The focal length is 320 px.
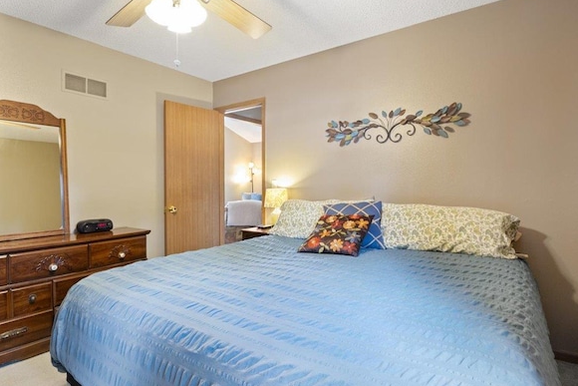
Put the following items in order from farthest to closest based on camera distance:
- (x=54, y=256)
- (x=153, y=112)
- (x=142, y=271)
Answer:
(x=153, y=112) > (x=54, y=256) > (x=142, y=271)

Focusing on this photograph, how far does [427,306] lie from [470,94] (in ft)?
6.71

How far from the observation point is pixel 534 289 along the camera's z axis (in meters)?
1.72

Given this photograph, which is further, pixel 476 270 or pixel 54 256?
pixel 54 256

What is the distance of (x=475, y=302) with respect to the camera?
4.09 ft

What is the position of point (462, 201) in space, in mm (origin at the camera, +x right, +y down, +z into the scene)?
(1412, 71, 2584)

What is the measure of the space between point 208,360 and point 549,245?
2491 millimetres

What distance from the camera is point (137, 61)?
134 inches

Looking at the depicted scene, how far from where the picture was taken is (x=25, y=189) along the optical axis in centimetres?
261

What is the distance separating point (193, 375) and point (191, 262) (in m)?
0.95

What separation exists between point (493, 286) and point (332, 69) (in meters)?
2.52

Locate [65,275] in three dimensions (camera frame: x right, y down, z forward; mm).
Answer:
(-1750, 645, 2458)

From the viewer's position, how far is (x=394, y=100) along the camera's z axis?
290cm

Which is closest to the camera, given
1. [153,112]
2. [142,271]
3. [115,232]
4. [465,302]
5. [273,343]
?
[273,343]

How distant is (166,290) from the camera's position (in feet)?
4.51

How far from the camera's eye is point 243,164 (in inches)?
359

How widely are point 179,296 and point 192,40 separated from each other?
258 cm

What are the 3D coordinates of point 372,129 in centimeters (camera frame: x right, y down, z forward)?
(79, -61, 302)

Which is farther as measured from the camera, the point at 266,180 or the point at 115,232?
the point at 266,180

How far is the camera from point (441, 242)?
215 cm

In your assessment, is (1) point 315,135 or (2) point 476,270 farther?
(1) point 315,135

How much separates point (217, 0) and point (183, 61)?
1.84 meters

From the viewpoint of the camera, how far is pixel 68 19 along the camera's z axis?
8.55 feet
